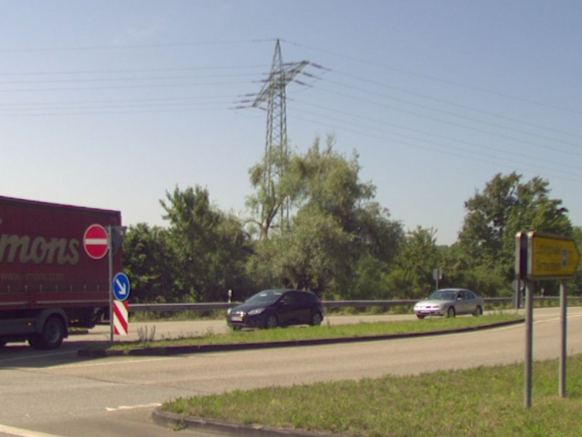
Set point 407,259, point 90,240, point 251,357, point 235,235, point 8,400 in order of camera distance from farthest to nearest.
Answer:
point 407,259, point 235,235, point 90,240, point 251,357, point 8,400

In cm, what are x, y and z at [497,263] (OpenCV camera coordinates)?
(1905, 418, 7389)

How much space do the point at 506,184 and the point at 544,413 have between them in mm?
69896

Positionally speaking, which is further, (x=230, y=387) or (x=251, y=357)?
(x=251, y=357)

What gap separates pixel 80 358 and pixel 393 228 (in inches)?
1529

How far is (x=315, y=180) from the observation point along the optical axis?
54.1 metres

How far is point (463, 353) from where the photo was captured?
17.2 m

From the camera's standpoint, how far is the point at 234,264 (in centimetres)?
4904

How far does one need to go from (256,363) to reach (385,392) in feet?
17.9

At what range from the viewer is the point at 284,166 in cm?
5977

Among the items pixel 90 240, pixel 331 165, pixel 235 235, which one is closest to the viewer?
pixel 90 240

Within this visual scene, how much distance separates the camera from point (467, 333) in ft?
81.4

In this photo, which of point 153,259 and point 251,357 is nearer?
point 251,357

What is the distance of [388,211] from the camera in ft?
177

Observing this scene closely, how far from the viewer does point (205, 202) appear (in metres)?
47.8

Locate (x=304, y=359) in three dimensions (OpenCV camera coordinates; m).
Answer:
(0.26, 2.78, 15.59)

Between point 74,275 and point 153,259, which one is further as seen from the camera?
point 153,259

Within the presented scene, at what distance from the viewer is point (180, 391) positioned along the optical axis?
36.1ft

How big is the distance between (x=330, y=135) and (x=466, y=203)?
94.9 feet

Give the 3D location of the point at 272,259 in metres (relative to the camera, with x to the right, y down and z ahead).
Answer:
(-1.25, 2.51, 48.71)

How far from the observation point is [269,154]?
5940 cm

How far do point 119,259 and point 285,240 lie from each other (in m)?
29.1

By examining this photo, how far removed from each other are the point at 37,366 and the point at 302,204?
43.2 meters
